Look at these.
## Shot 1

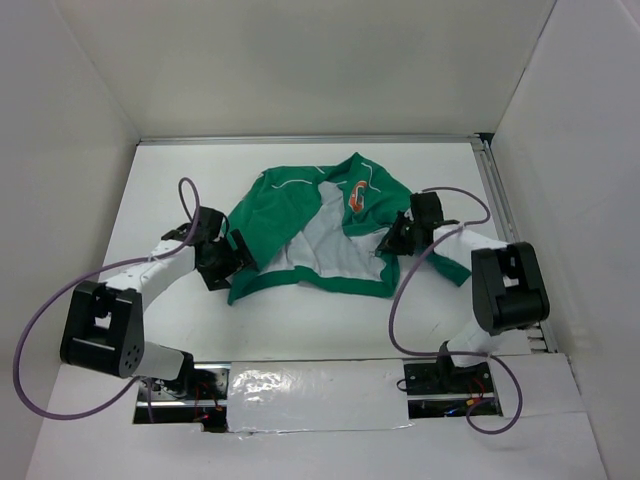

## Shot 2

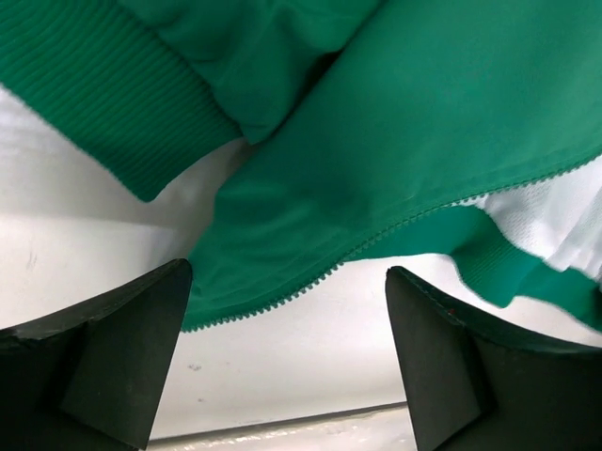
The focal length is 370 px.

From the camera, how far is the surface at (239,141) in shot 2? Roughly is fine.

~15 cm

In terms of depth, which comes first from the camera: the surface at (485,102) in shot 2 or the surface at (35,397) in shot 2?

the surface at (35,397) in shot 2

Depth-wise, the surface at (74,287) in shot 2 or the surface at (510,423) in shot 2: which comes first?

the surface at (510,423) in shot 2

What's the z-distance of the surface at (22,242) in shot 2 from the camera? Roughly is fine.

~14 cm

